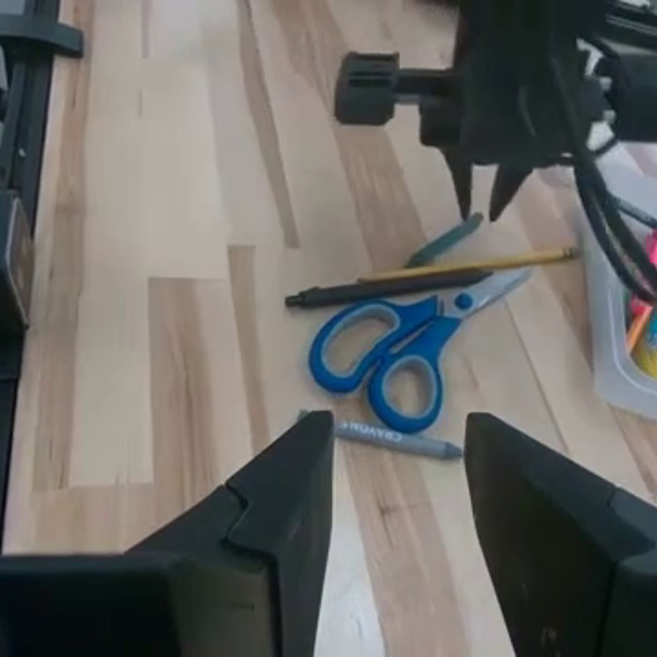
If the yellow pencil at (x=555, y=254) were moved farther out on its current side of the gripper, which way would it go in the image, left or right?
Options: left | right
right
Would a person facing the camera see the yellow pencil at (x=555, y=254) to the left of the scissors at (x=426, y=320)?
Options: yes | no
yes
